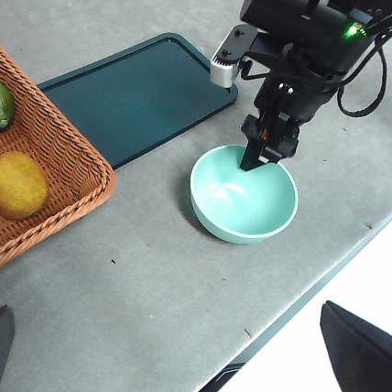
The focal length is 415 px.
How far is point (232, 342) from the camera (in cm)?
42.1
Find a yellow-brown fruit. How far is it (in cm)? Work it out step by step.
Position in the image: (15, 184)
Edges: (0, 155), (33, 214)
Apparent span = sqrt((33 - 0)^2 + (214 - 155)^2) = 68 px
True span: about 6.8 cm
Distance = focal length * true span / apparent span = 415 * 6.8 / 68 = 41.5 cm
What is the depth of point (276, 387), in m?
0.407
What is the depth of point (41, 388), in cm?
37.4
